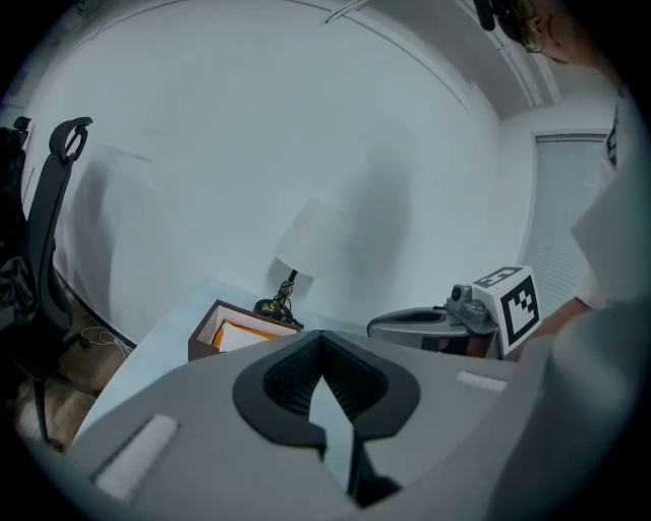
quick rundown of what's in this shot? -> A wide-angle gripper view of a table by a pale wall, with a lamp, an open box holding something orange and white, an office chair to the left, and a person on the right near a device with a black-and-white marker cube.
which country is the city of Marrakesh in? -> Morocco
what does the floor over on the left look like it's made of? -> It looks like wood or a wood-look laminate.
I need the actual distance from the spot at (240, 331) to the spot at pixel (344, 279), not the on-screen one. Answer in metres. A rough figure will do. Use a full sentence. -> The straight-line distance between the spot at (240, 331) and the spot at pixel (344, 279) is 0.41 meters.
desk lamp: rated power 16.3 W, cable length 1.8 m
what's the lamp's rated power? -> The lamp is rated at 16.3 W.
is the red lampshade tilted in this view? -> The lampshade is tilted in this view, but it's white, not red.
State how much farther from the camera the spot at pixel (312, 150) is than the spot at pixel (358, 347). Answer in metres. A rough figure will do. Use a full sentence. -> Measured from the camera, the spot at pixel (312, 150) sits behind the spot at pixel (358, 347) by 0.36 meters.
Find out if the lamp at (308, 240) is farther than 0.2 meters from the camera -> Yep.
